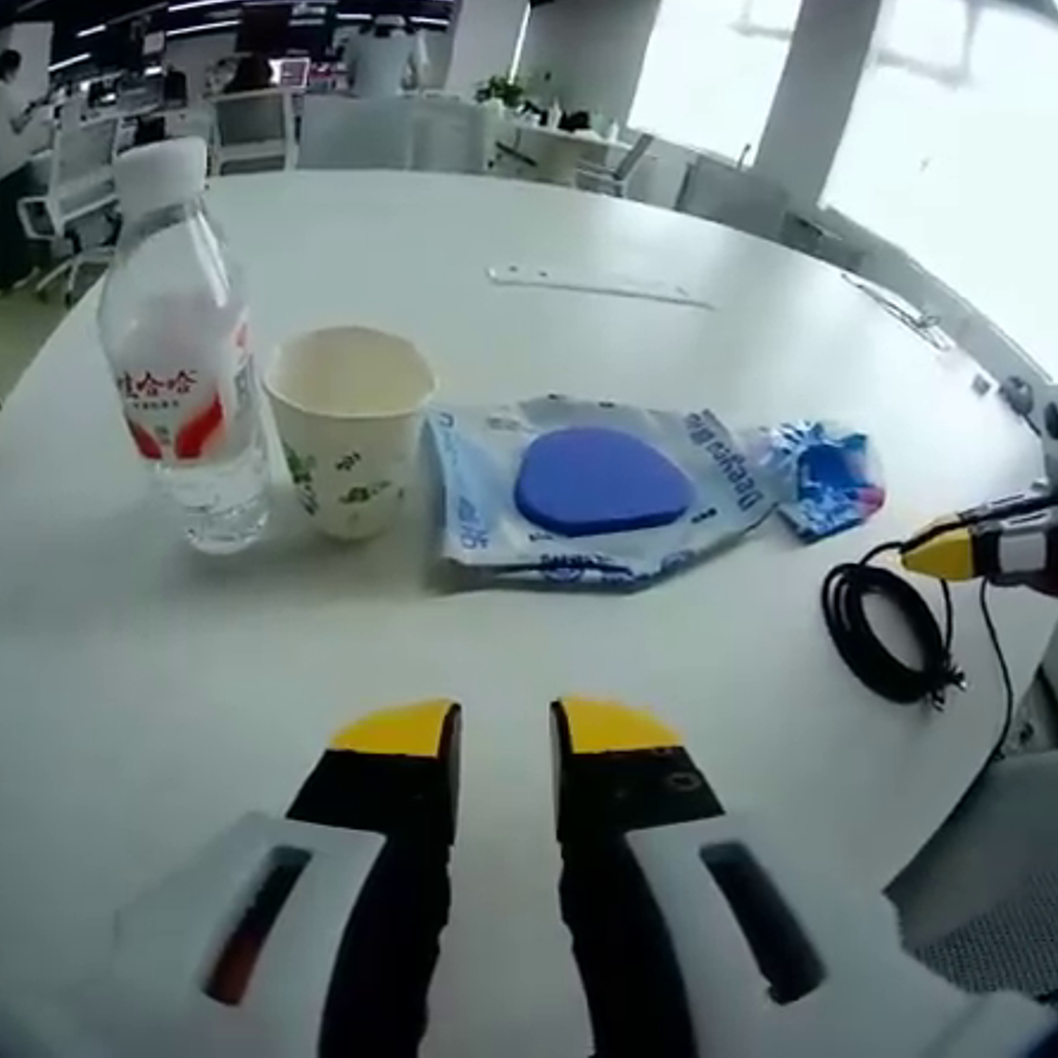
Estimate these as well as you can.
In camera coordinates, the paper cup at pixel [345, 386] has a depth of 22.0 cm.
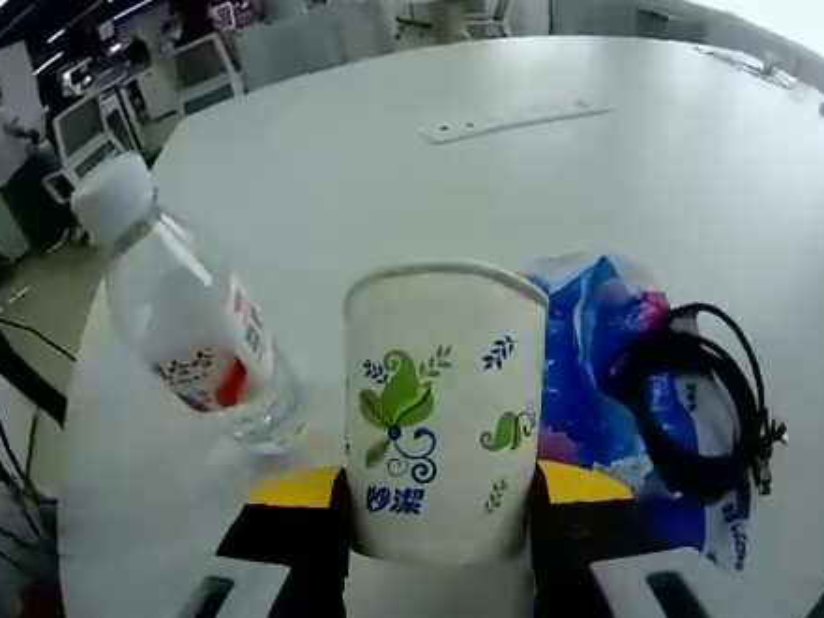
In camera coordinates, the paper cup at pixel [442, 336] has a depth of 10.0 cm.
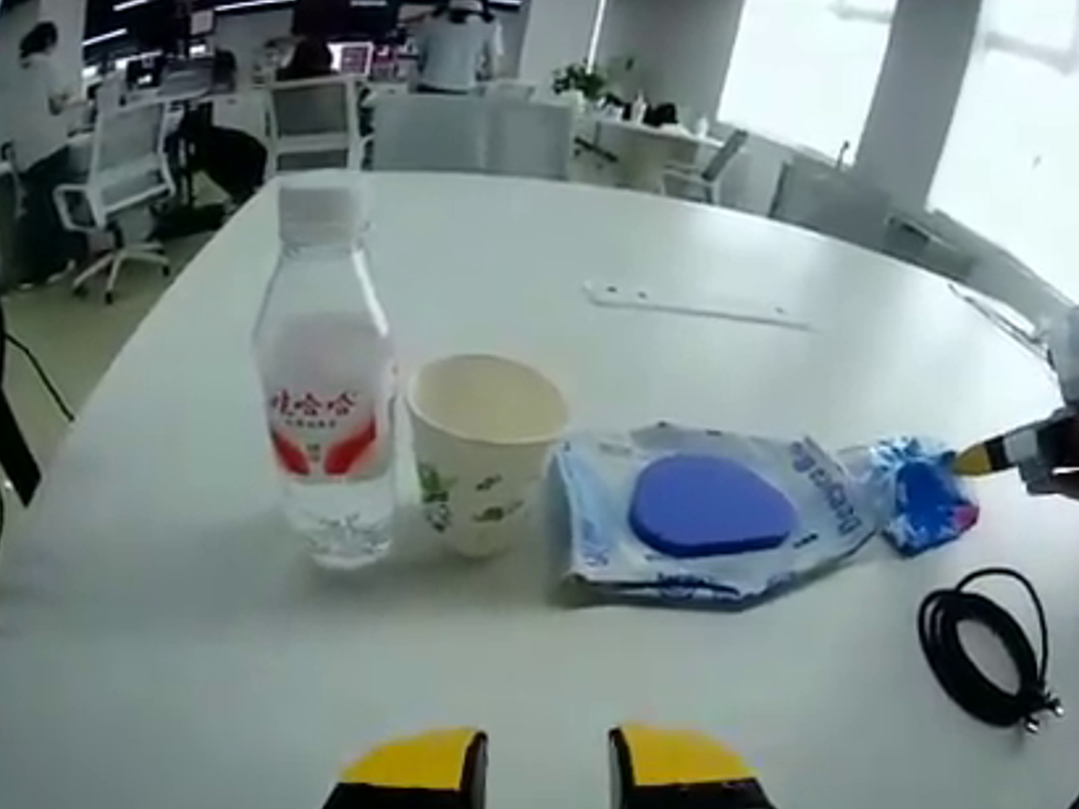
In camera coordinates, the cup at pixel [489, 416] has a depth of 27.3 cm.
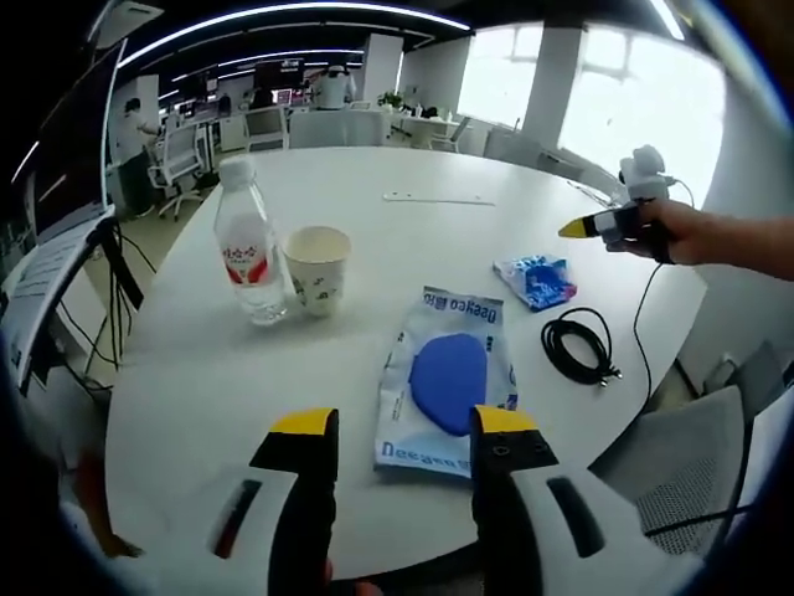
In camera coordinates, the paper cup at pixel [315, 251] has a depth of 27.3 cm.
